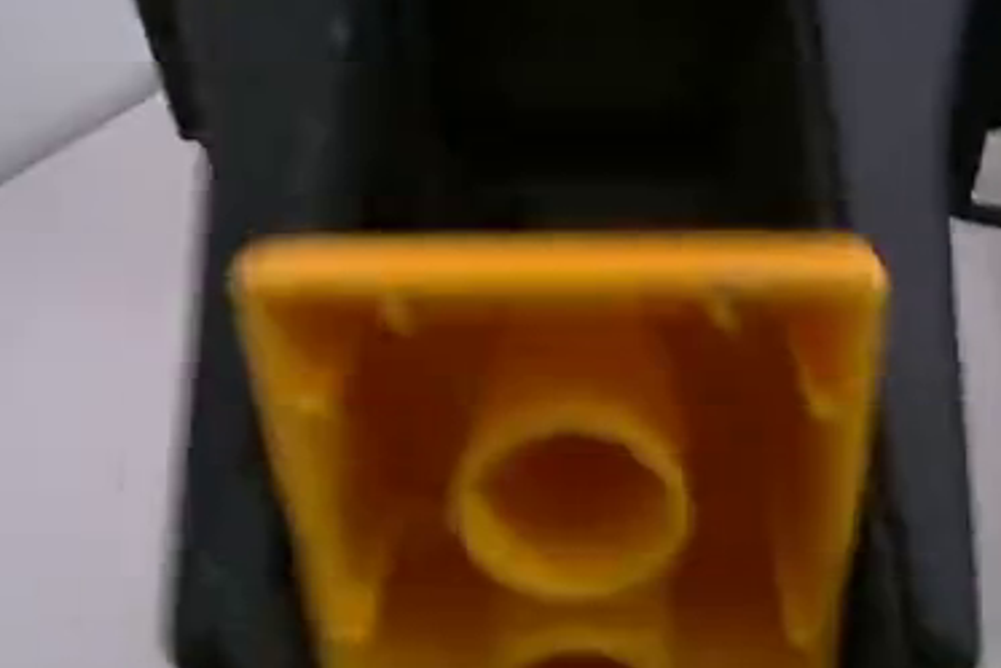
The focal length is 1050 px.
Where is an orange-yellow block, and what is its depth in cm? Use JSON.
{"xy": [570, 454], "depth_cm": 6.5}
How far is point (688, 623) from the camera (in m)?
0.067
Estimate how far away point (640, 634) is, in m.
0.064
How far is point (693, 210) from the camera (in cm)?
12.5
